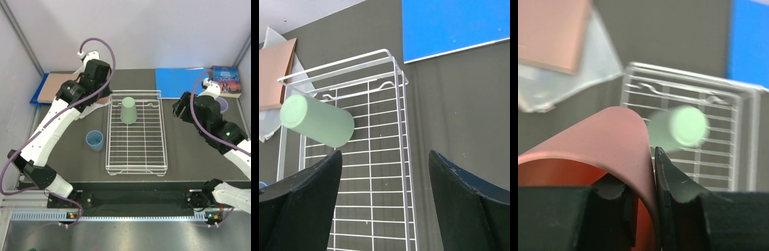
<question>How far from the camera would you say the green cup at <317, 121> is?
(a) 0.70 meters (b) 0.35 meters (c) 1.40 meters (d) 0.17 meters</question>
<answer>(b)</answer>
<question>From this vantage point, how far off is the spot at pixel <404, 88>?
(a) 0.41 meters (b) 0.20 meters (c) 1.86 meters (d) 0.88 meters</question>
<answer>(a)</answer>
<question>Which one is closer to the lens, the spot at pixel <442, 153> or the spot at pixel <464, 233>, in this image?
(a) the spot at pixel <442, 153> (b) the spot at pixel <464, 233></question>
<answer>(b)</answer>
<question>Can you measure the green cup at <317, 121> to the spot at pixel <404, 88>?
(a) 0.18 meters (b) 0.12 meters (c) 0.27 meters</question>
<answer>(a)</answer>
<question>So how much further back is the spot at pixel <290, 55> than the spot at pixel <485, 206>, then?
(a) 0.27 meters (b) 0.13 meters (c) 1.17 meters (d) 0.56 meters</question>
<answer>(d)</answer>
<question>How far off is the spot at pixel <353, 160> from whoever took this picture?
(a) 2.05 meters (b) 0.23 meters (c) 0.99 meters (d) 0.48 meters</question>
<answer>(d)</answer>
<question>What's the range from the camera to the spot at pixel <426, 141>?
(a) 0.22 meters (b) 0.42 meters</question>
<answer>(b)</answer>
